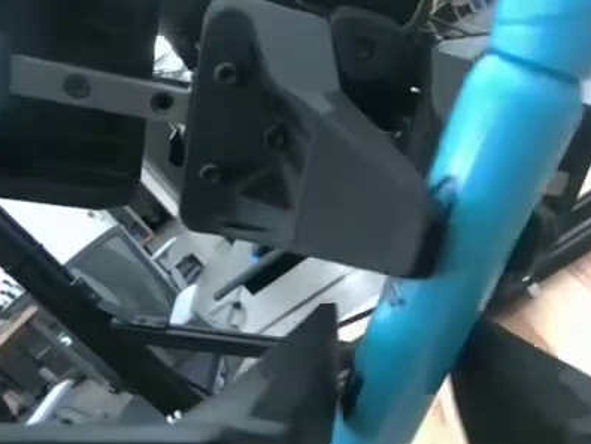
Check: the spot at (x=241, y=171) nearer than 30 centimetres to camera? yep
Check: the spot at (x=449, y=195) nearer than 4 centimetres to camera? nope
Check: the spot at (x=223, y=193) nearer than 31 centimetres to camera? yep
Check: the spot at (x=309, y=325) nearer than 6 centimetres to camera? nope
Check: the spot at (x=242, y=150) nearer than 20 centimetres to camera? yep
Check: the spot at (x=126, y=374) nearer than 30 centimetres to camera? nope
